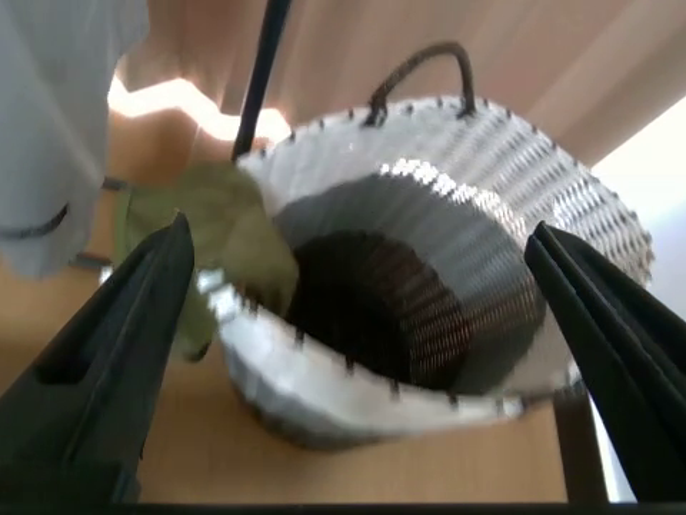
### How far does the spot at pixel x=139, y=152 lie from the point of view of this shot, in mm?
832

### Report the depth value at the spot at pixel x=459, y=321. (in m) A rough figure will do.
0.75

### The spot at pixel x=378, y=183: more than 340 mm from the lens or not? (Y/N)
Y

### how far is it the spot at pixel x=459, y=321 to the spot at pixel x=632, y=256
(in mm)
282

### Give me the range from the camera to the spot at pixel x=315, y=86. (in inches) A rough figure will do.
36

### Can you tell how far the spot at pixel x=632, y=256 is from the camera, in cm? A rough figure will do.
53

